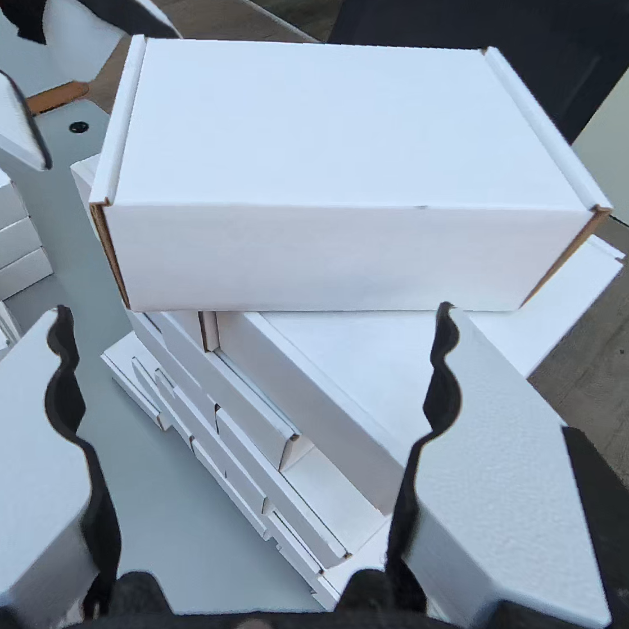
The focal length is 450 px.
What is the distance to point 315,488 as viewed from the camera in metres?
0.243

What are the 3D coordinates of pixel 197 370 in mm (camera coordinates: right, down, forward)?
(-68, 32, 249)

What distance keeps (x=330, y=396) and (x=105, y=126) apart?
2.769ft

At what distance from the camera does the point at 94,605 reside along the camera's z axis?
0.330 metres

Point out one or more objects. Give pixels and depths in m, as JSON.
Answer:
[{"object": "closed white box", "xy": [339, 174], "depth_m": 0.146}, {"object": "grey tabletop", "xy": [71, 262], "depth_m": 0.622}]

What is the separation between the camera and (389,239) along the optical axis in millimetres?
151

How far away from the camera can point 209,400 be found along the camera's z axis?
0.271 metres

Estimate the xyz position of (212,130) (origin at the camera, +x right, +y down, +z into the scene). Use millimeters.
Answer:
(-36, -61, 152)

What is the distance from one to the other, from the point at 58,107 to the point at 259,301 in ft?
2.896

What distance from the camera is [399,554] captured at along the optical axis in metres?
0.079

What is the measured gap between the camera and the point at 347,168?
149 millimetres

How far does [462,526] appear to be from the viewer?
6.9 cm

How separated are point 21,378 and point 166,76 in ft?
0.425

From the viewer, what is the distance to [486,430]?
0.286ft
